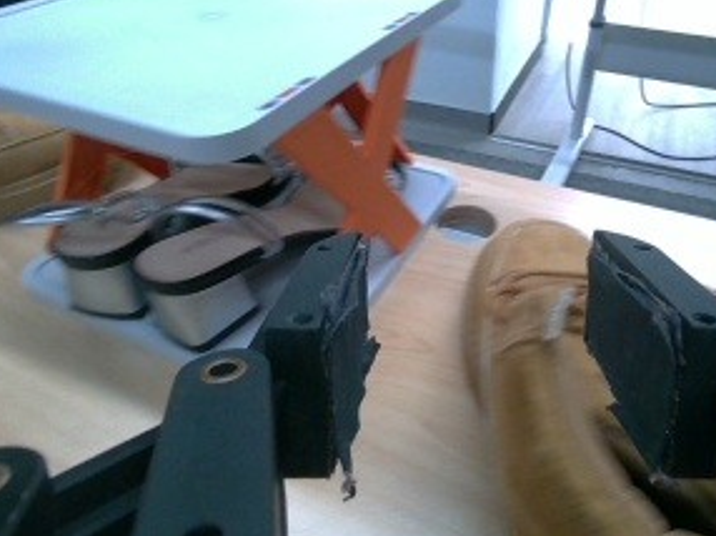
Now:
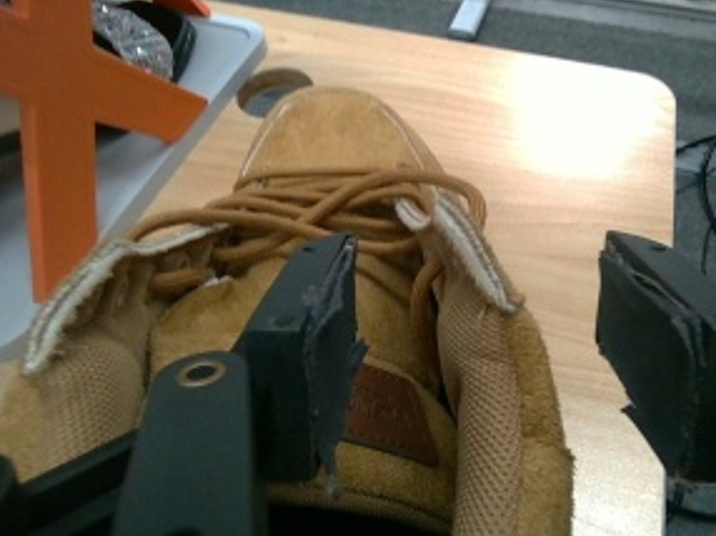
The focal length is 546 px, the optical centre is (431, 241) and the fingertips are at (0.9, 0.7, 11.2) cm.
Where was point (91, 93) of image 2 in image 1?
[374, 207]
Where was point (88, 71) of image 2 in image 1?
[378, 190]
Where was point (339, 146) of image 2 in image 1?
[567, 260]
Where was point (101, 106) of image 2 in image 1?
[376, 217]
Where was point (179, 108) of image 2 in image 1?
[408, 227]
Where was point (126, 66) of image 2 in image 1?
[392, 191]
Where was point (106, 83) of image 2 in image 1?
[382, 201]
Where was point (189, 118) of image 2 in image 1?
[410, 236]
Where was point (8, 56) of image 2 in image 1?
[352, 176]
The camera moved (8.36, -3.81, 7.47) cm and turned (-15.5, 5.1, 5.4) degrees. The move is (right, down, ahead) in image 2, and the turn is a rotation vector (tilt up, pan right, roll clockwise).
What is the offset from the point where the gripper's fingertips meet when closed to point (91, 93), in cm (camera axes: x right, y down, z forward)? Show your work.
Same point in image 1: (374, 207)
Lens distortion: small
With the camera's turn undone = (374, 207) rotated by (15.5, -5.1, -5.4) degrees = (309, 59)
Shift in x = 309 - 91 = 218 px
Pixels from centre = 309 - 431 = -122 px
Depth = (focal length * move right - pixels from centre * move ahead) / shift = (546 * 8.36 - (-122) * 7.47) / 218 = (4564.56 - (-911.34)) / 218 = 5475.9 / 218 = 25.1 cm
Right of the camera: about -15.8 cm
Down from the camera: about -6.9 cm
Offset = (right, down, depth) - fingertips = (-15.8, -6.9, 25.1) - (0.9, 0.7, 11.2) = (-16.7, -7.6, 13.9) cm
Would the fingertips close on that exact spot? no
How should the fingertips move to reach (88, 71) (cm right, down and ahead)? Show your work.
Same point in image 1: (378, 190)
Lens distortion: small
With the camera's turn undone = (378, 190) rotated by (15.5, -5.1, -5.4) degrees = (311, 40)
Shift in x = 311 - 88 = 223 px
Pixels from centre = 311 - 431 = -120 px
Depth = (focal length * move right - pixels from centre * move ahead) / shift = (546 * 8.36 - (-120) * 7.47) / 223 = (4564.56 - (-896.4)) / 223 = 5460.96 / 223 = 24.5 cm
Right of the camera = (x - centre x) * depth / focal length = (88 - 431) * 24.5 / 546 = -15.4 cm
Down from the camera = (y - centre y) * depth / focal length = (71 - 241) * 24.5 / 546 = -7.6 cm
Offset = (right, down, depth) - fingertips = (-15.4, -7.6, 24.5) - (0.9, 0.7, 11.2) = (-16.3, -8.3, 13.3) cm
Would the fingertips close on that exact spot? no
